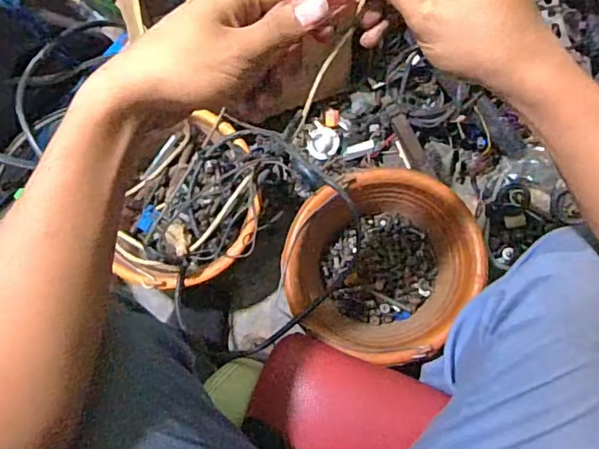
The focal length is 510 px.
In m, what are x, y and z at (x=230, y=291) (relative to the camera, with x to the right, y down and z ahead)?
(-0.112, 0.111, 0.844)

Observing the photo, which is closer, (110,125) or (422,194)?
(110,125)

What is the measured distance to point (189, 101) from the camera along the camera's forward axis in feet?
0.999

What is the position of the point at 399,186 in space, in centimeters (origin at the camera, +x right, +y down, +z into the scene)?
(13.6, -5.1, 69.1)

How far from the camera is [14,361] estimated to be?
28.4cm

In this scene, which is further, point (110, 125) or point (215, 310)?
point (215, 310)

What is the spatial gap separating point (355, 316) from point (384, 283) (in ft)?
0.228

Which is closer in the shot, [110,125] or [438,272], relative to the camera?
[110,125]

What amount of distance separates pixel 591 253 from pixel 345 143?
53.5 cm

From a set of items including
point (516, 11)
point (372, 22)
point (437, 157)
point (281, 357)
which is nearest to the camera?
point (516, 11)

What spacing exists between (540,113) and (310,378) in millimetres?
424

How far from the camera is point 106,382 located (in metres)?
0.345

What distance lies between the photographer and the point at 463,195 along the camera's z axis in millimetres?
823

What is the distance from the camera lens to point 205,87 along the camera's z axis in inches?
11.95

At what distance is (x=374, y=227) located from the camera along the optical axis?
2.540ft

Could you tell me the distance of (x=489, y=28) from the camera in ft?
0.935

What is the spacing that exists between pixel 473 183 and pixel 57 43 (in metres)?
0.689

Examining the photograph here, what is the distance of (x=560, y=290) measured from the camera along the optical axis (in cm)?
35.7

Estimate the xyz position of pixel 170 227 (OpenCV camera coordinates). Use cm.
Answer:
(-17.3, 0.4, 69.7)

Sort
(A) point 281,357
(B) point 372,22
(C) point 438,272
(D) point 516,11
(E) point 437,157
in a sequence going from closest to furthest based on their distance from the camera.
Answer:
(D) point 516,11
(B) point 372,22
(A) point 281,357
(C) point 438,272
(E) point 437,157

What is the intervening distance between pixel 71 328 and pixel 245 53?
19.2 centimetres

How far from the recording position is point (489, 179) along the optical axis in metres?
0.832

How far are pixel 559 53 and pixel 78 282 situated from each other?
30.8cm
